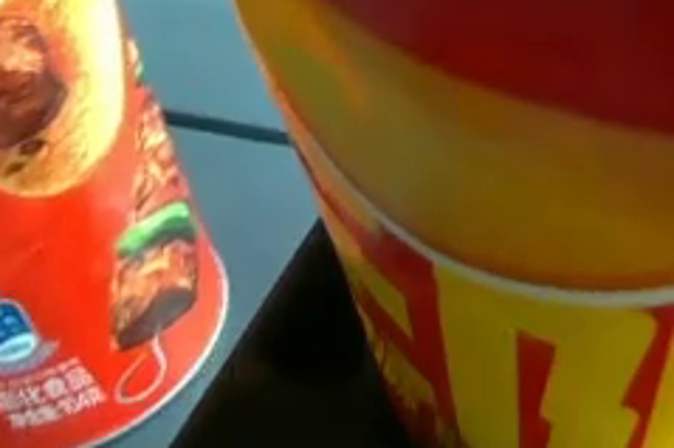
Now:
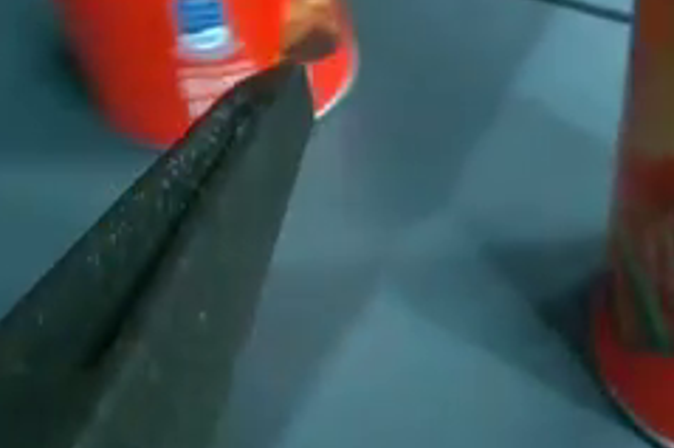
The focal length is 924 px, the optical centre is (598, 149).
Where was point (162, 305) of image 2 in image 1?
on the gripper
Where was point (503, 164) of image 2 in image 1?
hidden
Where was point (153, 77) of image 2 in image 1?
out of view
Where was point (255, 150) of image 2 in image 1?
on the gripper
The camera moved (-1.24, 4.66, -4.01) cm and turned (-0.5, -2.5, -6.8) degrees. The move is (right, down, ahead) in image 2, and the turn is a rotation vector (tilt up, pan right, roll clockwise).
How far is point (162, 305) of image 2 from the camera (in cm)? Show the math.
In image 1: it moves with the camera, so can't triangulate
Depth: about 8.2 cm
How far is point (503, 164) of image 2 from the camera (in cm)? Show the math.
In image 1: hidden, so can't triangulate
Depth: about 23.6 cm
